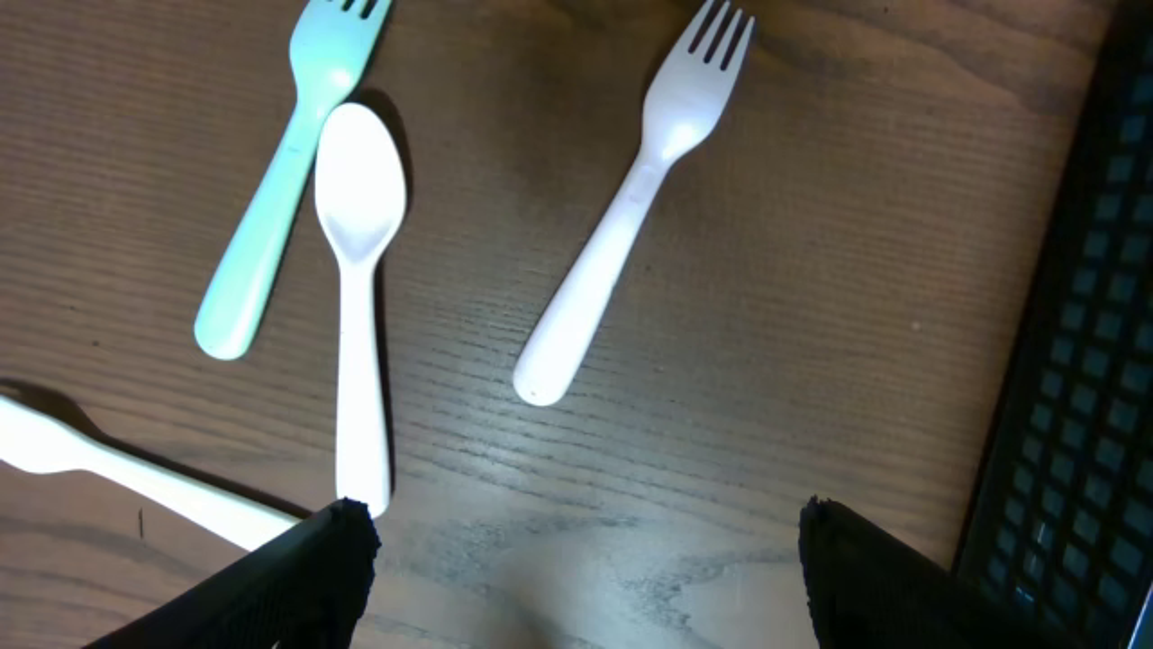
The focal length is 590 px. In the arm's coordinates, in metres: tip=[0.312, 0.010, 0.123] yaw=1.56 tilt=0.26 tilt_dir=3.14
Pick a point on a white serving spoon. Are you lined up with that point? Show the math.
White serving spoon: pixel (363, 199)
Spot straight below the gripper: (580, 349)
Gap right in the image ≈ -0.078 m
Gap up in the image ≈ 0.055 m
Image right, in the arm's axes = (cos(yaw), sin(yaw)) = (cos(1.56), sin(1.56)) = (0.011, 1.000)
Image up, in the arm's axes = (-sin(yaw), cos(yaw)) = (-1.000, 0.011)
Move = gap right · image right + gap up · image up = -0.078 · (0.011, 1.000) + 0.055 · (-1.000, 0.011) = (-0.056, -0.077) m
Goal = tip + move = (0.312, 0.010) + (-0.056, -0.077) = (0.256, -0.067) m
Distance to move = √((-0.056)² + (-0.077)²) = 0.095 m
Lined up (within 0.02 m)? 0.095 ≥ 0.02, so no
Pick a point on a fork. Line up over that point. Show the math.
Fork: pixel (690, 89)
Spot straight below the gripper: (580, 349)
Gap right in the image ≈ 0.036 m
Gap up in the image ≈ 0.091 m
Image right, in the arm's axes = (cos(yaw), sin(yaw)) = (cos(1.56), sin(1.56)) = (0.011, 1.000)
Image up, in the arm's axes = (-sin(yaw), cos(yaw)) = (-1.000, 0.011)
Move = gap right · image right + gap up · image up = 0.036 · (0.011, 1.000) + 0.091 · (-1.000, 0.011) = (-0.091, 0.037) m
Goal = tip + move = (0.312, 0.010) + (-0.091, 0.037) = (0.221, 0.047) m
Distance to move = √((-0.091)² + 0.037²) = 0.098 m
Lined up before moving (within 0.02 m)? 0.098 ≥ 0.02, so no
